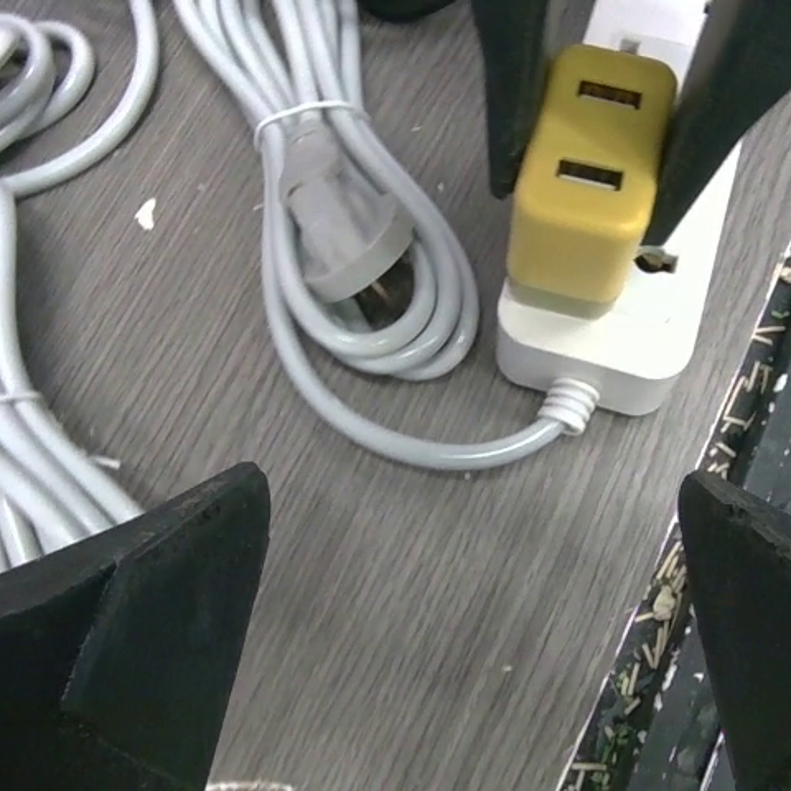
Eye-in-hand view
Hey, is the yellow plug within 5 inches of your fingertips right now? yes
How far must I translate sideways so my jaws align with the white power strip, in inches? right 1.4
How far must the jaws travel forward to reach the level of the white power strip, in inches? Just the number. 1.4
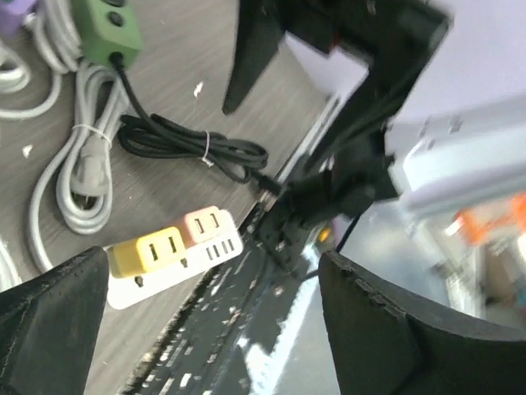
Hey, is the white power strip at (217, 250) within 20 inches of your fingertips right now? yes
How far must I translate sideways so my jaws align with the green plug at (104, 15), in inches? left 3.8
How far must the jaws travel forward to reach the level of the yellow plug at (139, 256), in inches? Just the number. 2.7
